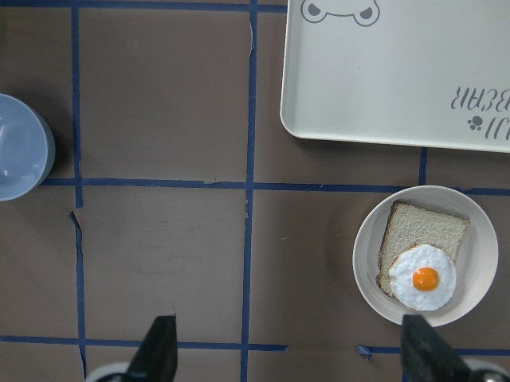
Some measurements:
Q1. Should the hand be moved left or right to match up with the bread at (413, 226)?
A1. right

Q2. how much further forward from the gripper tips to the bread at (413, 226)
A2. approx. 0.341 metres

